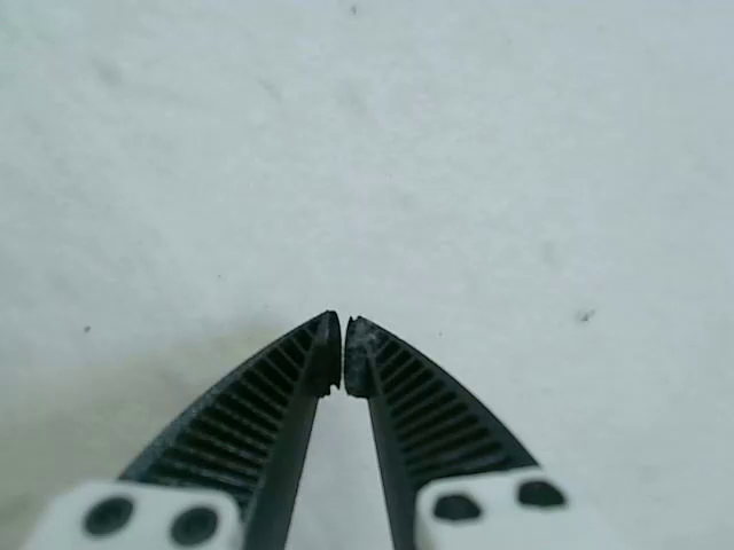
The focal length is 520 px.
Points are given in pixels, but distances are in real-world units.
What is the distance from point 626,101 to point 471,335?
0.329ft

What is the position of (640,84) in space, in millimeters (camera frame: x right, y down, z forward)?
(99, -65, 185)

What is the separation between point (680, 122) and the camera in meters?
0.19

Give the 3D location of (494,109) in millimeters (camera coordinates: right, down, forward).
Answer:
(44, -51, 170)

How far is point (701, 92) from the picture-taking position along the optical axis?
0.19 meters

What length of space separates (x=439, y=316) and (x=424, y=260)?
1.8 centimetres

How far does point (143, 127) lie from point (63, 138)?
0.02m

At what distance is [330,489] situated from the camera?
0.488 feet

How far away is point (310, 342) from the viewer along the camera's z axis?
0.394 feet

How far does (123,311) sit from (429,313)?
8.7 centimetres

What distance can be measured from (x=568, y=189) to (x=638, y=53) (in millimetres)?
59

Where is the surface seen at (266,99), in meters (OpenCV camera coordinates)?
(-0.028, -0.050, 0.154)

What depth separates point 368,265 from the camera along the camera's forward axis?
0.514 ft

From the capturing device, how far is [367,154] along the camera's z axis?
0.523ft

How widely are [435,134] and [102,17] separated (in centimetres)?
10.1

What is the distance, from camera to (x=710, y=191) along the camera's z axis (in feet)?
0.62

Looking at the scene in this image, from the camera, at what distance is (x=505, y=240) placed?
0.551 feet

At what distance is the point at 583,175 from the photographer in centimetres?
17.6
